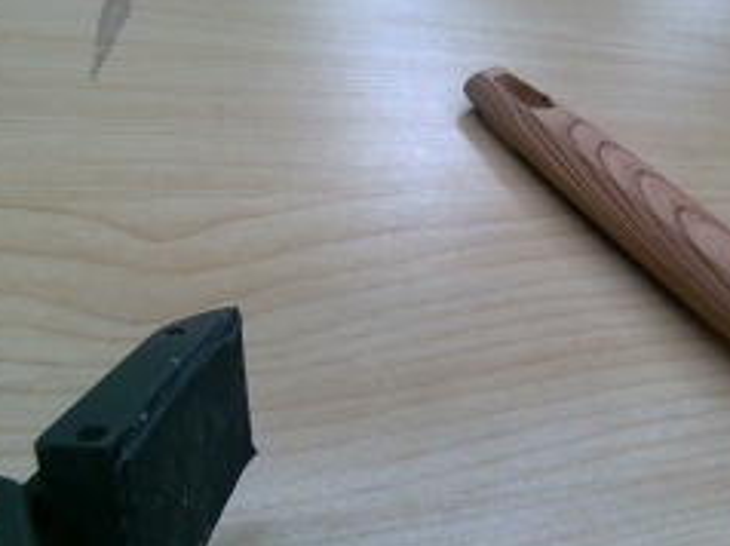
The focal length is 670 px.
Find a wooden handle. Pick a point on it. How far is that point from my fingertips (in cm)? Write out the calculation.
Where the fingertips would meet: pixel (492, 349), depth ≈ 11.2 cm
Wooden handle: pixel (682, 243), depth ≈ 16.2 cm
Ahead = object depth - fingertip depth = 16.2 - 11.2 = 5.0 cm
Right of the fingertips ≈ 5.1 cm
Down from the fingertips ≈ -2.5 cm
Total distance = √(ahead² + right² + down²) = √(5.0² + 5.1² + (-2.5)²) = 7.6 cm
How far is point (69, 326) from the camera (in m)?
0.141
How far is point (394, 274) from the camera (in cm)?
16.4
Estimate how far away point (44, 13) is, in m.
0.208
